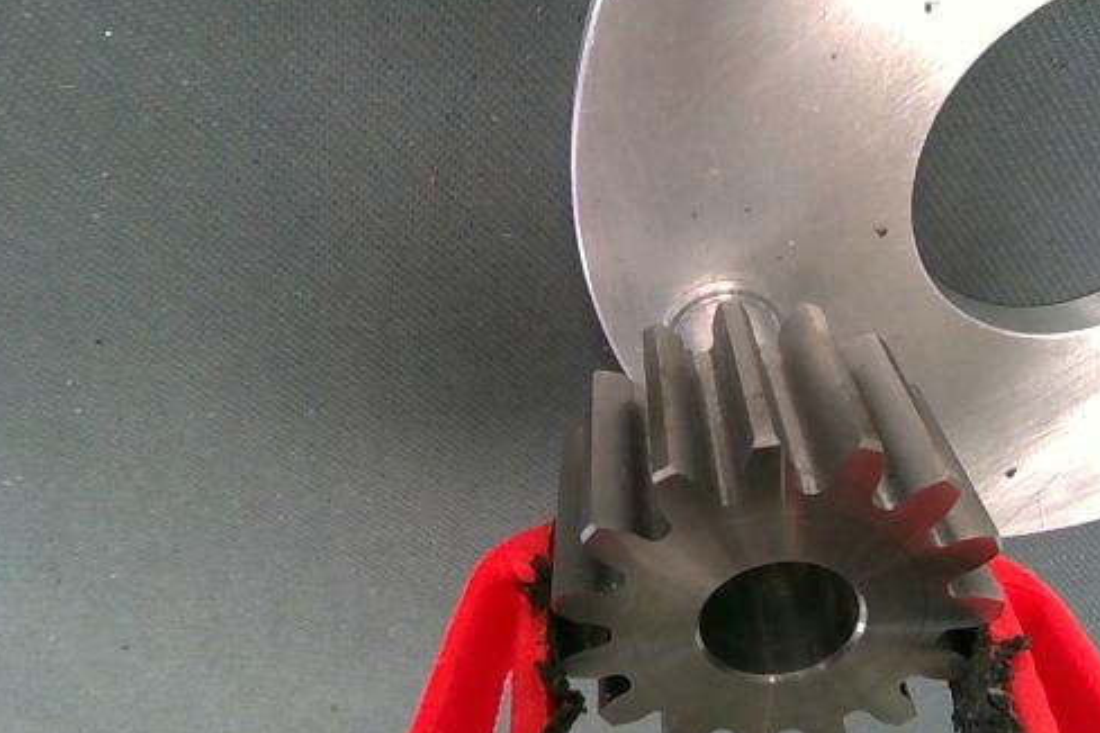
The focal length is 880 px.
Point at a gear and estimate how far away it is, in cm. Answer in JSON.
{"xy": [772, 549], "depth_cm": 7.6}
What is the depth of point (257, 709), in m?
0.170
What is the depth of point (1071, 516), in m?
0.149
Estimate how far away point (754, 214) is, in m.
0.111
